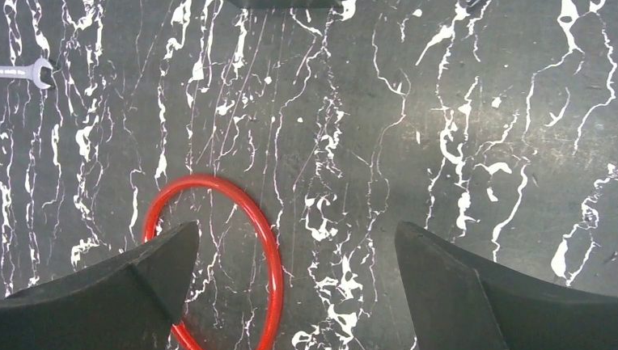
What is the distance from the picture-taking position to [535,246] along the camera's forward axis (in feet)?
0.844

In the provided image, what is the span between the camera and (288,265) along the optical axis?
1.086ft

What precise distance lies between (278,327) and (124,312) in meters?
0.281

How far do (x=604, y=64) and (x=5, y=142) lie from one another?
2.189 feet

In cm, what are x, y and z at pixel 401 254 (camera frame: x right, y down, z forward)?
(3.7, 3.2, 14.0)

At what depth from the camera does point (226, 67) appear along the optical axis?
13.32 inches

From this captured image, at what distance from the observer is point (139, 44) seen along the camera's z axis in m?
0.376

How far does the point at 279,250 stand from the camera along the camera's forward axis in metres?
0.334

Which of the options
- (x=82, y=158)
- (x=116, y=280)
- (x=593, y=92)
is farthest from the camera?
(x=82, y=158)

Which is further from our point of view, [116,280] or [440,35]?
[440,35]

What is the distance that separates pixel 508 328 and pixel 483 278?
14 mm

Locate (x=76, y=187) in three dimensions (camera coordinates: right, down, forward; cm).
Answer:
(-29.3, 1.6, 43.1)

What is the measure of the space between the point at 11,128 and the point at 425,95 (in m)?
0.537

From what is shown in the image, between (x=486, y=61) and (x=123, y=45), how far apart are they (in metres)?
0.363

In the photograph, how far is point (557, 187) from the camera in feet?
0.819

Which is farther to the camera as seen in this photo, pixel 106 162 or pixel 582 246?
pixel 106 162

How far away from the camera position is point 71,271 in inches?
17.65

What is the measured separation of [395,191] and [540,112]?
116mm

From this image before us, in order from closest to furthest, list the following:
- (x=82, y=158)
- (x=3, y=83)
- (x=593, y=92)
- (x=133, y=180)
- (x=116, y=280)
(x=116, y=280) → (x=593, y=92) → (x=133, y=180) → (x=82, y=158) → (x=3, y=83)

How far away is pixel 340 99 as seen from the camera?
11.84 inches

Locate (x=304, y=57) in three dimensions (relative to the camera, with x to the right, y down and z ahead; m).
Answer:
(-0.004, -0.103, 0.309)

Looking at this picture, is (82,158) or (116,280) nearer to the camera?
(116,280)

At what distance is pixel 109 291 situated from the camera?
3.10 inches
